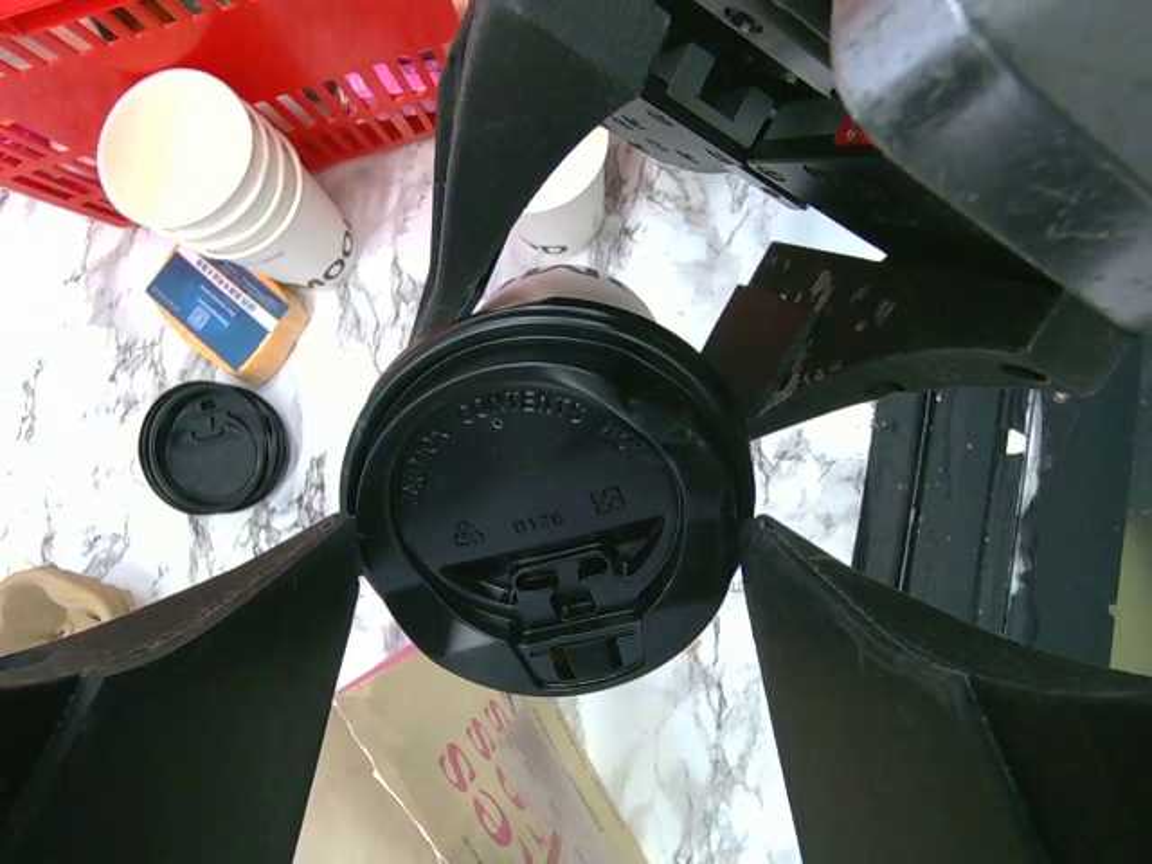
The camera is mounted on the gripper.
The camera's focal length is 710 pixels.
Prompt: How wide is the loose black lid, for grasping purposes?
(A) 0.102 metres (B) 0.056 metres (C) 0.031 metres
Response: (A) 0.102 metres

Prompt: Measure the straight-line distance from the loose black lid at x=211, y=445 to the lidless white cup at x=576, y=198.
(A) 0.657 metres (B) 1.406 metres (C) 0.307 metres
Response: (C) 0.307 metres

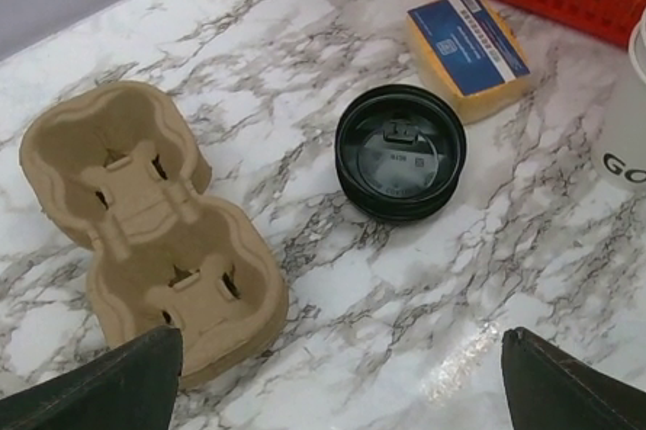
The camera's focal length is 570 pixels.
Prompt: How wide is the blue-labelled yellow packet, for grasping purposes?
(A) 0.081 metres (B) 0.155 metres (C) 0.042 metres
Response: (A) 0.081 metres

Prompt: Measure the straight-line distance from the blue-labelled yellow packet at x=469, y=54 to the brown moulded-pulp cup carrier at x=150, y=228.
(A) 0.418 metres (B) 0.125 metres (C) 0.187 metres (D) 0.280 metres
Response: (D) 0.280 metres

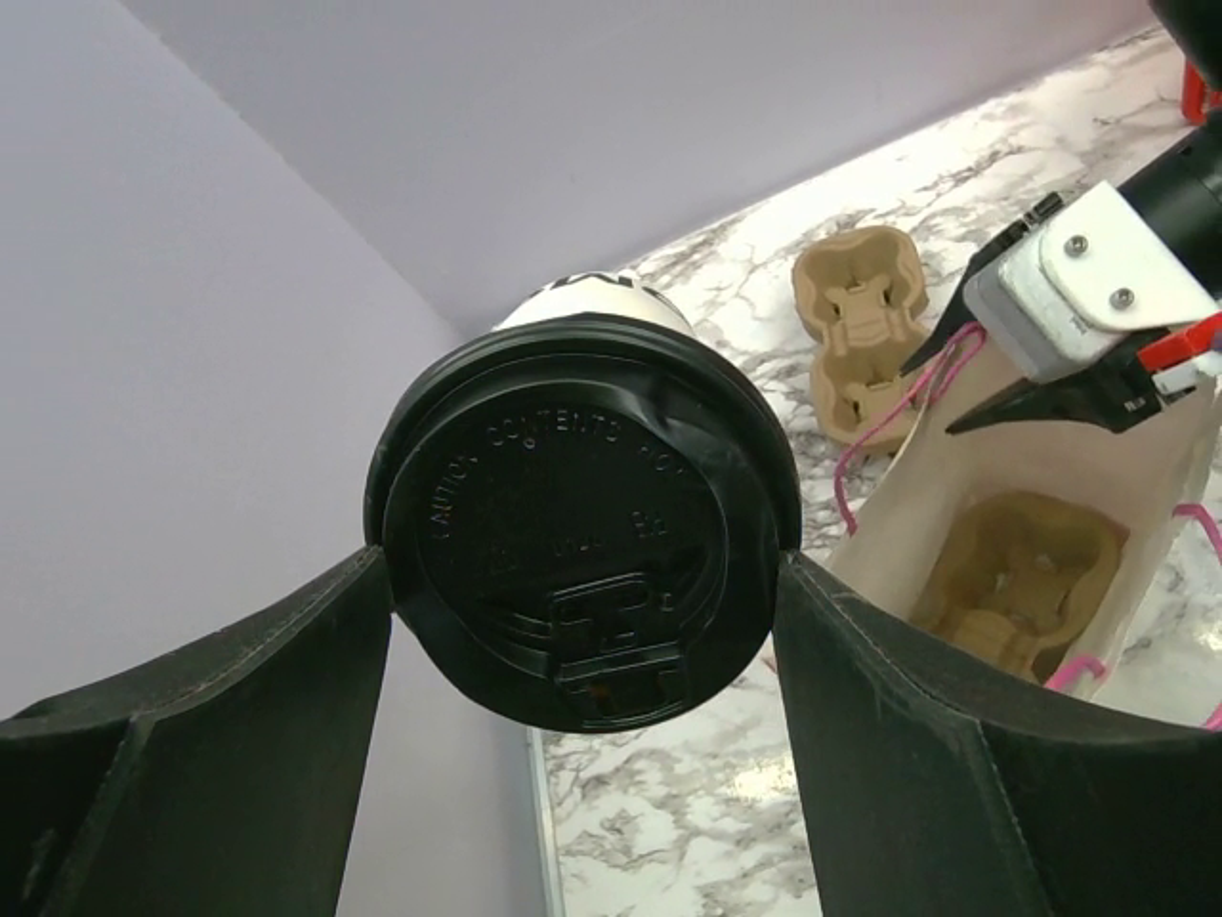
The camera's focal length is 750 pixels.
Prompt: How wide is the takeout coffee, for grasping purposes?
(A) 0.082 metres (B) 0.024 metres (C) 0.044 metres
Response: (A) 0.082 metres

